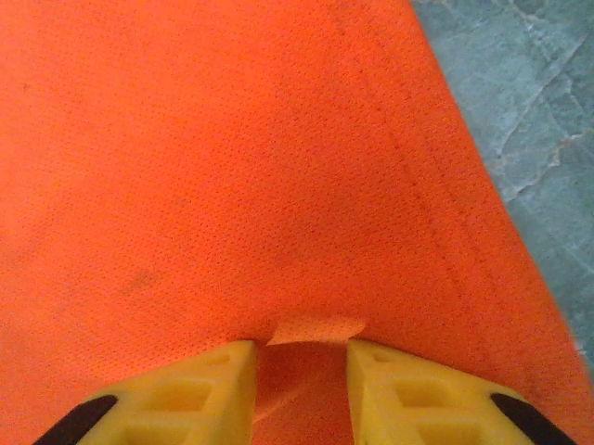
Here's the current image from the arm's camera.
closer: the surface at (103, 135) or the surface at (401, 159) - The surface at (401, 159).
range the surface at (14, 356) to the surface at (560, 60) - 17.6 cm.
the surface at (457, 57) range from camera - 8.0 cm.
the surface at (14, 356) distance to camera - 12.0 cm.
the surface at (65, 77) or the surface at (427, 98) in front - The surface at (427, 98).
distance from camera to the surface at (560, 60) - 7.5 cm.
est. distance the surface at (427, 98) to the surface at (65, 77) - 10.1 cm.
distance the surface at (401, 159) to the surface at (457, 57) - 2.6 cm.
